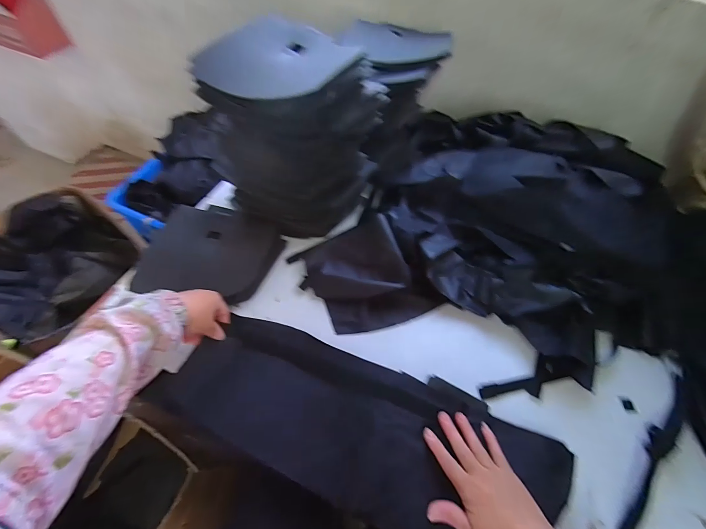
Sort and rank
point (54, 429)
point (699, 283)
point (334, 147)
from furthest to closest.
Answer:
point (699, 283), point (334, 147), point (54, 429)

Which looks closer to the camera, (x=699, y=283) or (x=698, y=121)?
(x=698, y=121)

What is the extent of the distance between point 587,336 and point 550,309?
0.066 metres

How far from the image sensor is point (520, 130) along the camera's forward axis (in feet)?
2.250

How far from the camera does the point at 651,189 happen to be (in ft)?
1.945

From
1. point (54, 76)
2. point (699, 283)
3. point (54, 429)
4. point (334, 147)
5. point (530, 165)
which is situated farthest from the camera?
point (54, 76)

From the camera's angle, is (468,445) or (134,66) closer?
(468,445)

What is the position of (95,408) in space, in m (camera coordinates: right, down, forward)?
(-0.236, 0.132, 0.284)

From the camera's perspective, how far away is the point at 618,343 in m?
0.560

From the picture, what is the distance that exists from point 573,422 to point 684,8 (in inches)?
29.88

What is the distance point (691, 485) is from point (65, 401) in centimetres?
77.0

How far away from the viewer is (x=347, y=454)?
0.431 metres

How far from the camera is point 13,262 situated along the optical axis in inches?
40.00

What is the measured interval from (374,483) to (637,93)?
912 millimetres

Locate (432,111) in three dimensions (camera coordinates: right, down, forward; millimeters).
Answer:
(224, -429, 872)

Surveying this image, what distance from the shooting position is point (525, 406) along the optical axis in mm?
491

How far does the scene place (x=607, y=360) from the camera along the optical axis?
0.516m

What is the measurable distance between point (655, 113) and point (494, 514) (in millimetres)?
832

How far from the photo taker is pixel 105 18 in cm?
137.1

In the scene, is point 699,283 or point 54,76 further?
point 54,76

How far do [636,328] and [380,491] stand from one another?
515 mm

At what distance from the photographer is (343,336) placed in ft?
1.760

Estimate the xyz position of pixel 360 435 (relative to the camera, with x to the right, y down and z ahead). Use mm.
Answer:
(11, 242, 437)
